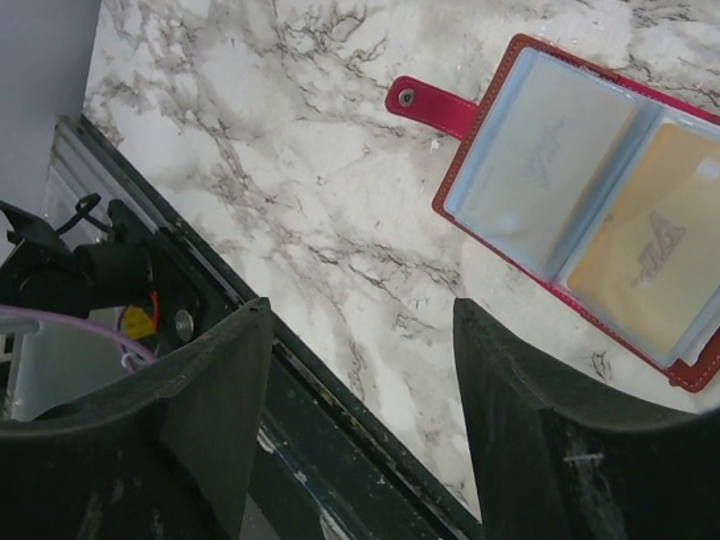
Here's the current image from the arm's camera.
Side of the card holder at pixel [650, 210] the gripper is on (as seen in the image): left
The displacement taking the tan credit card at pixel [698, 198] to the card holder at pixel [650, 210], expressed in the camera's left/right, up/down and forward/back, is 0.5 inches to the left, 0.2 inches down and 0.5 inches forward.
